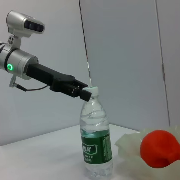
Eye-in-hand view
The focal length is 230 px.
How far into the scene is the bottle at (97, 146), counting from the camera in centimeters? Roughly is fine. 44 cm
Is the camera closer to the point at (12, 159) than to the point at (93, 27)? Yes
Give the 3D distance separating the point at (93, 27) and the bottle at (97, 146). [centimeters] Roughly is fine. 57 cm
I want to know how far the point at (55, 165) is from the point at (17, 111). [centimeters] Roughly is fine. 34 cm
Between the point at (157, 154) and the point at (39, 162), how much farther out is the latter in centimeters? Roughly is fine. 14 cm
Say which is nearer to the lens: the point at (17, 111) or the point at (148, 29). The point at (148, 29)
what depth is the point at (55, 165) at
[centimeters] Roughly is fine. 57 cm
